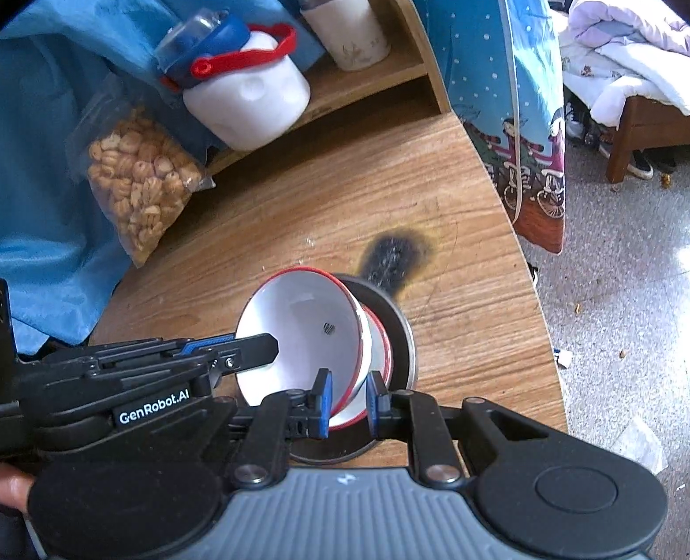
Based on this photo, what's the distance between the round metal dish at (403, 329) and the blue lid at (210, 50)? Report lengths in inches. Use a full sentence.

The round metal dish at (403, 329) and the blue lid at (210, 50) are 10.6 inches apart.

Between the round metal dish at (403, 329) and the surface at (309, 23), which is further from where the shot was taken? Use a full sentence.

Of the two, the surface at (309, 23) and the round metal dish at (403, 329), the farther is the surface at (309, 23).

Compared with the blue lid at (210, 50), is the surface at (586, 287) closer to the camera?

no

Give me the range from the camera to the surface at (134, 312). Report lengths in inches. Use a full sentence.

The surface at (134, 312) has a depth from the camera of 16.9 inches.

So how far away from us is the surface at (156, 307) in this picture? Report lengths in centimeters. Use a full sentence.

In camera coordinates, the surface at (156, 307) has a depth of 40.0 centimeters.

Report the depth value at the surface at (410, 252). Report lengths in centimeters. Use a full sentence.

From where the picture was taken, the surface at (410, 252) is about 25.7 centimeters away.

